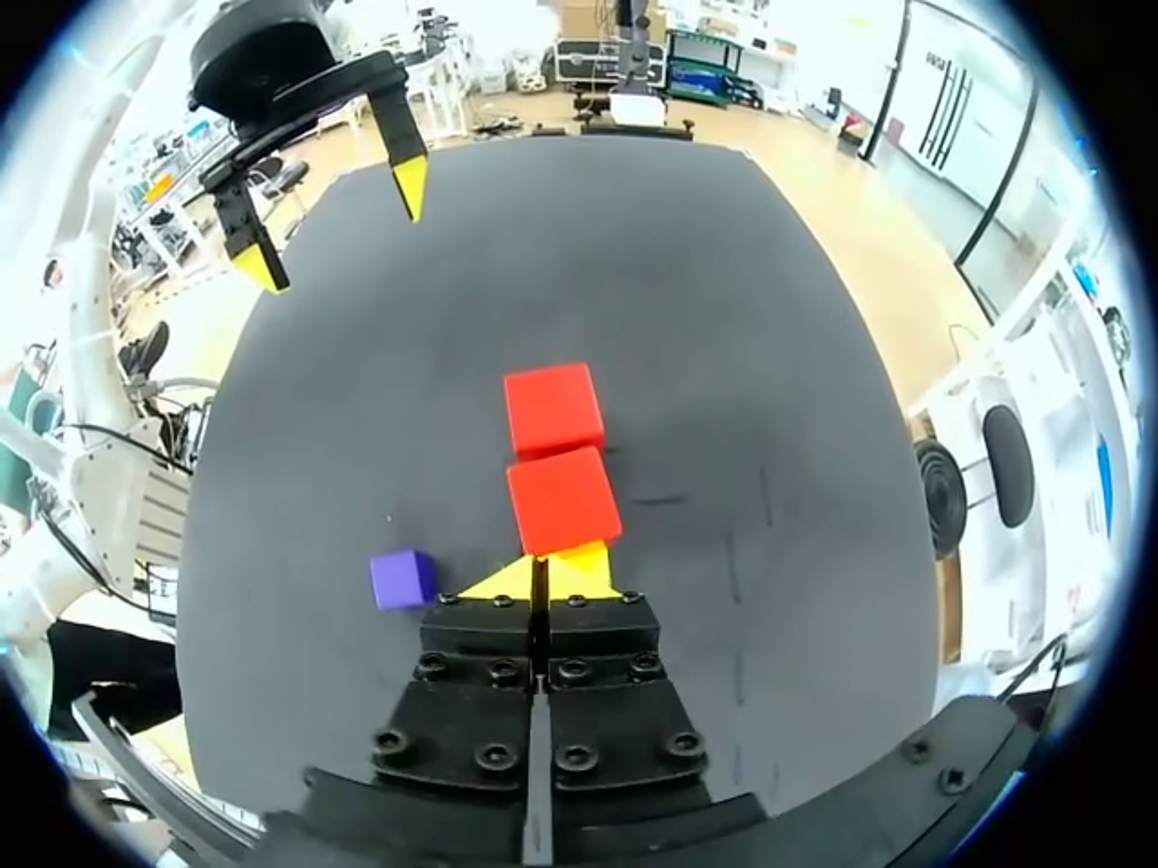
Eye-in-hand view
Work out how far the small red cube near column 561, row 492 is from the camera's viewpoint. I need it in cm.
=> 11.6 cm
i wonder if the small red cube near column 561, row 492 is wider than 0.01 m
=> yep
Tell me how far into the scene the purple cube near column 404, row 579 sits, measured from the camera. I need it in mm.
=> 185 mm
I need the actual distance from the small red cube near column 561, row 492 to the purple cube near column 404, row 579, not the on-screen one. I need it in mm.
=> 127 mm
